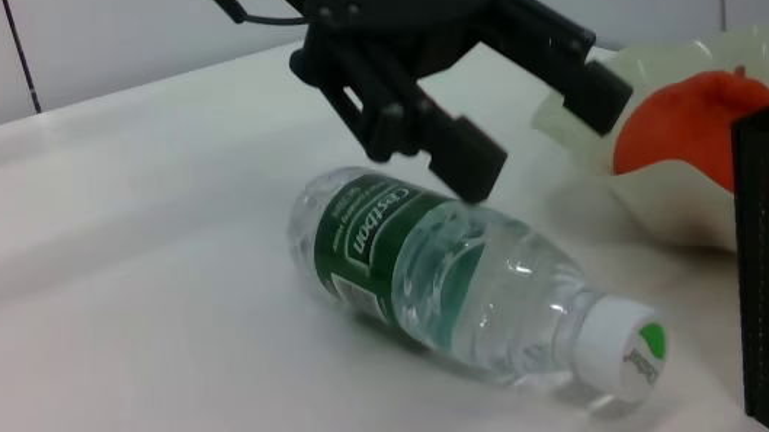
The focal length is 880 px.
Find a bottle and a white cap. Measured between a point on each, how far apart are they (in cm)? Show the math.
Bottle: pixel (458, 275), depth ≈ 32.7 cm
White cap: pixel (619, 351), depth ≈ 28.7 cm
Gap across the image ≈ 5.2 cm
Depth gap = 32.7 − 28.7 = 4.0 cm
Distance = √(gap across the image² + depth gap²) = √(5.2² + 4.0²) = 6.6 cm
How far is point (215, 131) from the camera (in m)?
0.672
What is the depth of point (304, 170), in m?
0.570
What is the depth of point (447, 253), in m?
0.334
